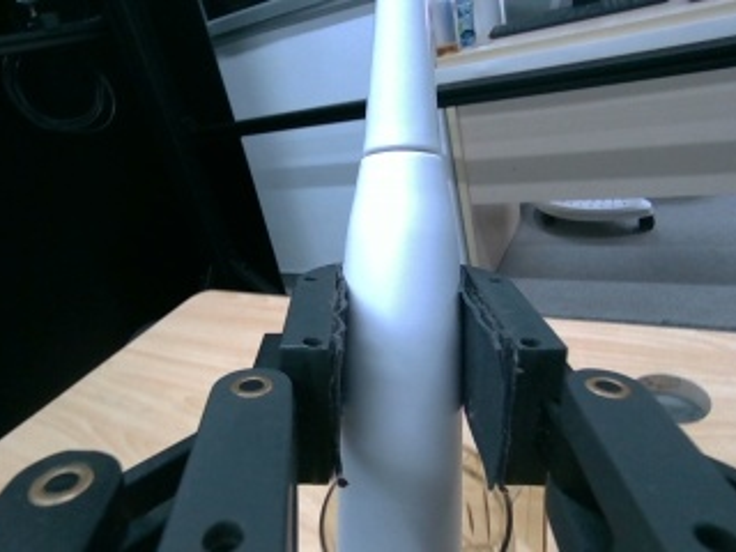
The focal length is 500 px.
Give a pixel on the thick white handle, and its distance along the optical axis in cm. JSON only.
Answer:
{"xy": [399, 346], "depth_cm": 9.3}

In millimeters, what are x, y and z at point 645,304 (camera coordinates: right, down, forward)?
(746, 77, 1361)

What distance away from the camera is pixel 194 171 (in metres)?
1.50

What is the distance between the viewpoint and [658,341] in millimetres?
397

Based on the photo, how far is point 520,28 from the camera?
136.7 cm

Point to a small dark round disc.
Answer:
[675, 399]

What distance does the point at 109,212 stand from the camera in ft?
4.54

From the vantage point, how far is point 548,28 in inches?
51.11

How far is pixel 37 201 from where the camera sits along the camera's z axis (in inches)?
48.37

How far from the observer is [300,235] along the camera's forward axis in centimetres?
177.4

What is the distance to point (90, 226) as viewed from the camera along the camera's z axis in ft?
4.42

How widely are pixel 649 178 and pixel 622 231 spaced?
55.3 centimetres

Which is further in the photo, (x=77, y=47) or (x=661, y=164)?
(x=77, y=47)

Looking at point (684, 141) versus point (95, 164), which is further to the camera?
point (95, 164)

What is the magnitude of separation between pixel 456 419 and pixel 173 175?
5.136 ft

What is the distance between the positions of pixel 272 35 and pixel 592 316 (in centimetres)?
121.5

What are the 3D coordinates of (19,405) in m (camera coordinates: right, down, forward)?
(-0.871, 0.325, 1.219)

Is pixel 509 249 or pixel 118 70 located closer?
pixel 118 70

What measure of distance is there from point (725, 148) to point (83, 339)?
5.428 ft
